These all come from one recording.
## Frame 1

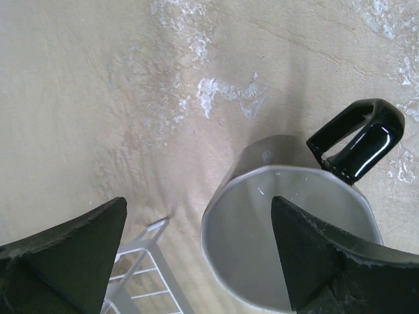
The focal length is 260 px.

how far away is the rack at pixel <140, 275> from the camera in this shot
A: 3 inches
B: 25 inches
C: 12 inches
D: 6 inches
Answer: C
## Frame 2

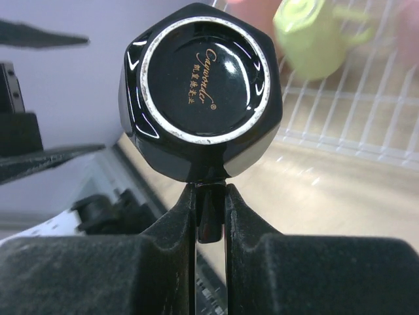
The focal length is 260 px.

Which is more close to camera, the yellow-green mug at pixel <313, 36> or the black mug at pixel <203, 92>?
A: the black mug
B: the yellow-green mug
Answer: A
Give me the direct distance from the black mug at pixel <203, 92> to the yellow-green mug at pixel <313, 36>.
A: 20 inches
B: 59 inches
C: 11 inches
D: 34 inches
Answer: C
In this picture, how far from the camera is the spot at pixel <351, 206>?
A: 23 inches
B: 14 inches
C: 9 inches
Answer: B
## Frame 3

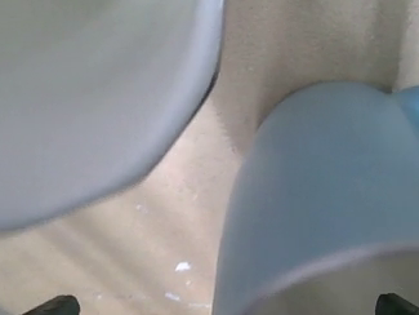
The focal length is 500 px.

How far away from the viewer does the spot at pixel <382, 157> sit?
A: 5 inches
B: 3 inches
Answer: A
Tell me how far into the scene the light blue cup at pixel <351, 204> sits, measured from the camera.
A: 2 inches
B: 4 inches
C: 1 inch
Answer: B
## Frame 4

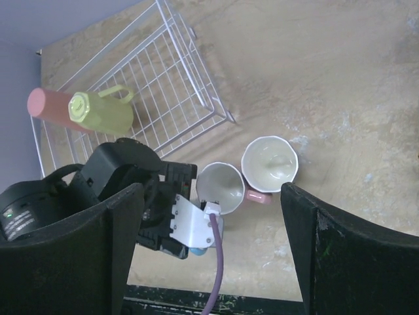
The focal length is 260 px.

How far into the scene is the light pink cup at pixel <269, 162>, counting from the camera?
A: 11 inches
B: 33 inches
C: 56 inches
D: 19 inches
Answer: D
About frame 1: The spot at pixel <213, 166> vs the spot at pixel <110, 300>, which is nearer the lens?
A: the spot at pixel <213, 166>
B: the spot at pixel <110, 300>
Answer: B
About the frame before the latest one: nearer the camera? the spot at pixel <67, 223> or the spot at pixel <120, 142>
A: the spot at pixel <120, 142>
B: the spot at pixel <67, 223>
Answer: A
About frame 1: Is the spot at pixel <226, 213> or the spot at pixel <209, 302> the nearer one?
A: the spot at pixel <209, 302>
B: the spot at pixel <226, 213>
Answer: B
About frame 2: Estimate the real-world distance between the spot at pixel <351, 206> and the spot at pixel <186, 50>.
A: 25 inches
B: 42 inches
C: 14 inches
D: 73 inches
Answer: C
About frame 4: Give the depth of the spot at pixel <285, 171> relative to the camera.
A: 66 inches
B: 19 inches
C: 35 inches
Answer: B
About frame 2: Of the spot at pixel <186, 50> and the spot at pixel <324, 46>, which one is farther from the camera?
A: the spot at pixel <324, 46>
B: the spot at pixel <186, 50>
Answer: A
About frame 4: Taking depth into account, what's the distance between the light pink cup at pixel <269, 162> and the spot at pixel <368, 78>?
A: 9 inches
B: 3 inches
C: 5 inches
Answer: A
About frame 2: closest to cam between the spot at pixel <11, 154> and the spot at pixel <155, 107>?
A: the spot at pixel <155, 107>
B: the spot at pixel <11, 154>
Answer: A
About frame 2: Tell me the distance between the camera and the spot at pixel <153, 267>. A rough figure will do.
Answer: 2 inches
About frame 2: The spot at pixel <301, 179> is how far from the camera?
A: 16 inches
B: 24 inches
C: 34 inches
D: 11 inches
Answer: A
